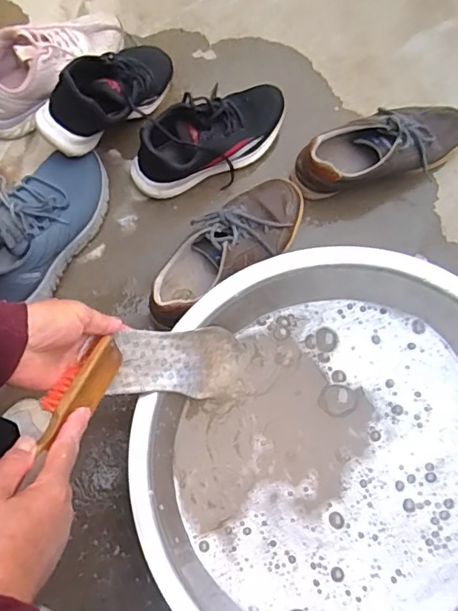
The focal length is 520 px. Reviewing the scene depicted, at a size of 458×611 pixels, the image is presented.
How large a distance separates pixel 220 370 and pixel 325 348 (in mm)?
135

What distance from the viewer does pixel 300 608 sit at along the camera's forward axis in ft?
1.832

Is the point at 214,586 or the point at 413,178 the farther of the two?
the point at 413,178

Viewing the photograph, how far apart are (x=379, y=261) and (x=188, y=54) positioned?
49.8 cm

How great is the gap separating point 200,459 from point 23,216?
1.217ft

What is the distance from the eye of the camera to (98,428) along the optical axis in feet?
2.178

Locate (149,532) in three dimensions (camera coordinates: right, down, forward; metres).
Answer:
(-0.080, 0.228, 0.518)

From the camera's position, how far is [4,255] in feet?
2.219

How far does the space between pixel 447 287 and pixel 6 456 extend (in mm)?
482

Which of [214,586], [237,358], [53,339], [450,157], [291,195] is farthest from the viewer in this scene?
[450,157]

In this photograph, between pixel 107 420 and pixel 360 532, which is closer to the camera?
pixel 360 532

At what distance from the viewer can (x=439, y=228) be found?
77.7 centimetres

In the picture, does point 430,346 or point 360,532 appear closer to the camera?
point 360,532

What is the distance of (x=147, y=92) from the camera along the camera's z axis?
2.417 ft

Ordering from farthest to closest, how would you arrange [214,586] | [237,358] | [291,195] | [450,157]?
[450,157]
[291,195]
[237,358]
[214,586]

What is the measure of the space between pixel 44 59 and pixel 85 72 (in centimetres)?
7.7

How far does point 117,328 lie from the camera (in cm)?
48.4

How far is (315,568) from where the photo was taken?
1.878ft

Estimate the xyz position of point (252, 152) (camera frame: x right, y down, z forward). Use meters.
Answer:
(0.034, -0.223, 0.778)

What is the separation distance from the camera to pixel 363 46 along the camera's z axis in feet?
2.900

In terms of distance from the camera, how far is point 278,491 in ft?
1.976

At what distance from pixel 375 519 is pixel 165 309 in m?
0.342

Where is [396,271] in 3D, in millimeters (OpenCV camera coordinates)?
(191, -38, 603)
